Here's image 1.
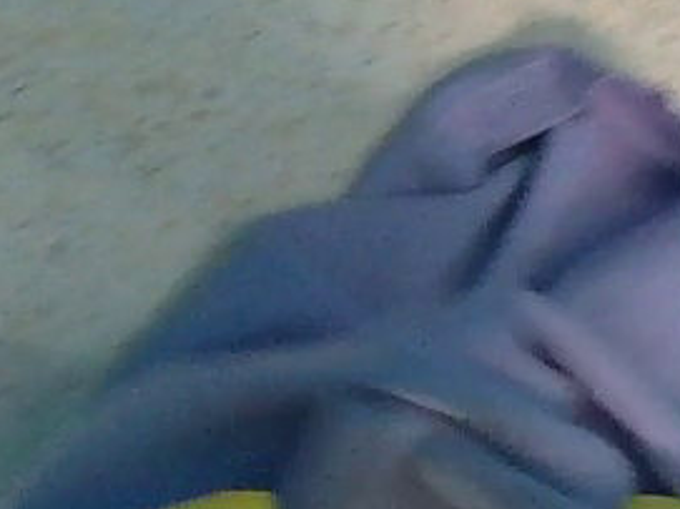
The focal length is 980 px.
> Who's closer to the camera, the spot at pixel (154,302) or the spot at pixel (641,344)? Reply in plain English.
Looking at the spot at pixel (154,302) and the spot at pixel (641,344), what sits nearer the lens is the spot at pixel (154,302).
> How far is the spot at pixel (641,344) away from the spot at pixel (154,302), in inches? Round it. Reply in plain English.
distance from the spot at pixel (641,344) to the spot at pixel (154,302) is roughly 5 inches
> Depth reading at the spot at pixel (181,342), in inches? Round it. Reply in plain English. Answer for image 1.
Relative to the camera, the spot at pixel (181,342) sits at a depth of 9 inches.
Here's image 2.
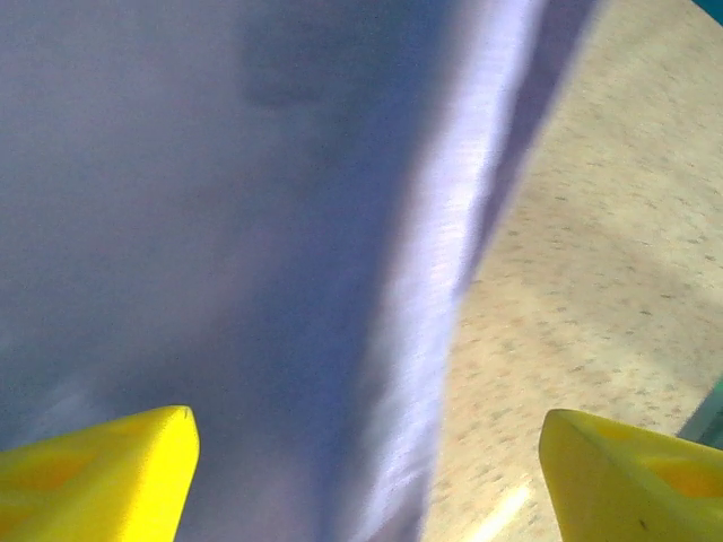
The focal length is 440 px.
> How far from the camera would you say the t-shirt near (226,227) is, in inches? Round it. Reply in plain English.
Along the camera's viewing axis, the t-shirt near (226,227) is 10 inches out.
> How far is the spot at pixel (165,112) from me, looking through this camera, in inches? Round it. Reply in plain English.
The spot at pixel (165,112) has a depth from the camera of 11 inches.
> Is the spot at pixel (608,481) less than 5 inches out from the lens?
Yes.
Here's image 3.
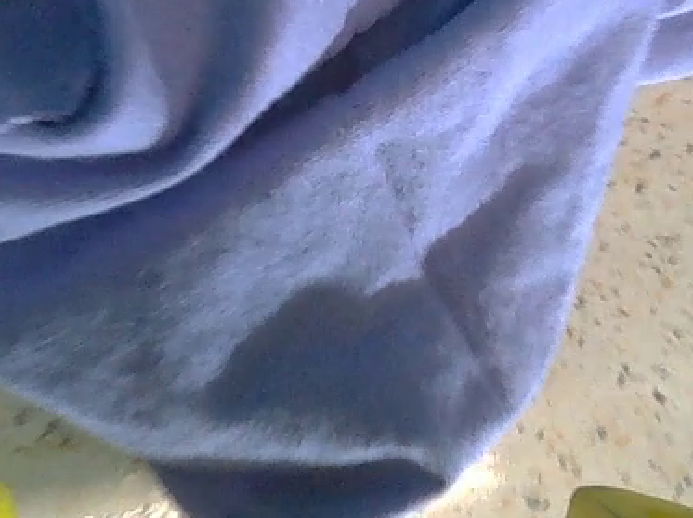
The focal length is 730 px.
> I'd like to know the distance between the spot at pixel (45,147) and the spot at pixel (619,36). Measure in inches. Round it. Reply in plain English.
Measured in 3D, the distance from the spot at pixel (45,147) to the spot at pixel (619,36) is 4 inches.
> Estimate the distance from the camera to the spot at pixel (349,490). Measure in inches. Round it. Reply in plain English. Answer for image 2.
From the lens, the spot at pixel (349,490) is about 8 inches away.
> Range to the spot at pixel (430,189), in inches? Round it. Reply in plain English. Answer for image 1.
Looking through the camera, the spot at pixel (430,189) is about 11 inches away.
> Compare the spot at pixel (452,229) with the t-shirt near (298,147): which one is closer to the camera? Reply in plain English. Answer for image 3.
When the spot at pixel (452,229) and the t-shirt near (298,147) are compared by distance to the camera, the closer is the t-shirt near (298,147).
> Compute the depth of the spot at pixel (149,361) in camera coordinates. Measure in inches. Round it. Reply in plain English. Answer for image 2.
The range from the camera to the spot at pixel (149,361) is 9 inches.
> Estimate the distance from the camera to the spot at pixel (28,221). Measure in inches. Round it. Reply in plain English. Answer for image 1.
The photo places the spot at pixel (28,221) at a depth of 9 inches.
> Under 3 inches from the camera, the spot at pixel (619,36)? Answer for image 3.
No.
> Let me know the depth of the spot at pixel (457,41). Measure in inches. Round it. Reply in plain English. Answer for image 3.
The spot at pixel (457,41) has a depth from the camera of 4 inches.
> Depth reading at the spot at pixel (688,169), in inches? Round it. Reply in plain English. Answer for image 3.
The camera sees the spot at pixel (688,169) at a depth of 7 inches.
